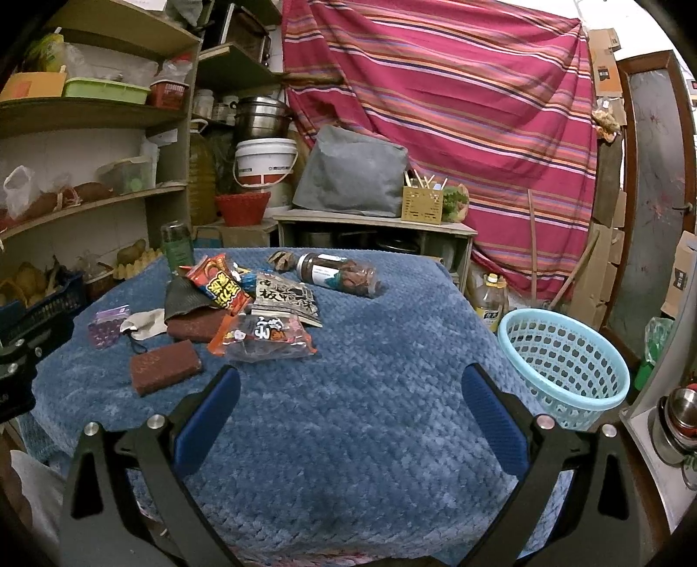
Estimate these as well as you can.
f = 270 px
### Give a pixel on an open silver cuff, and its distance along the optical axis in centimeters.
no open silver cuff visible

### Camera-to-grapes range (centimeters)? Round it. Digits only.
no grapes visible

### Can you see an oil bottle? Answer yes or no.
yes

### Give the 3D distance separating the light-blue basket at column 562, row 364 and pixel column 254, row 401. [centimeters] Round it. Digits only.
52

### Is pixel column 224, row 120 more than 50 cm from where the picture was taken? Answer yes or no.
yes

